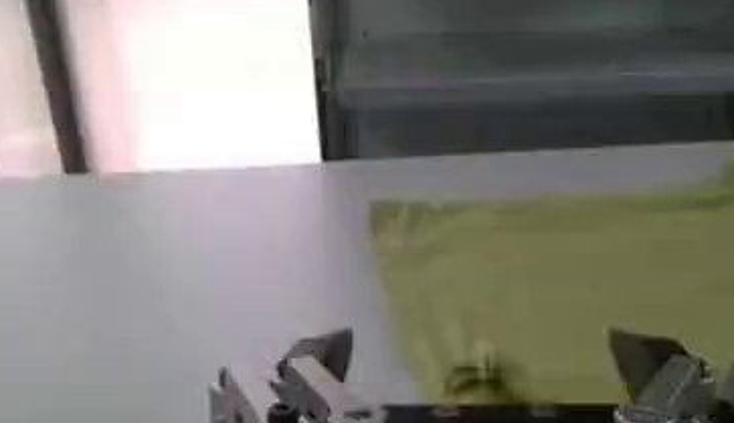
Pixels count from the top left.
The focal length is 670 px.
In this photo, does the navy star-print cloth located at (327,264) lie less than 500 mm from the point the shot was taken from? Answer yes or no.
Can't see any navy star-print cloth.
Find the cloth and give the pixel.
(722,306)
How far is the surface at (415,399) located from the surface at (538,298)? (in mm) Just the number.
102
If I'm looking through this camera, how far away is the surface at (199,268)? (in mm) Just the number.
420
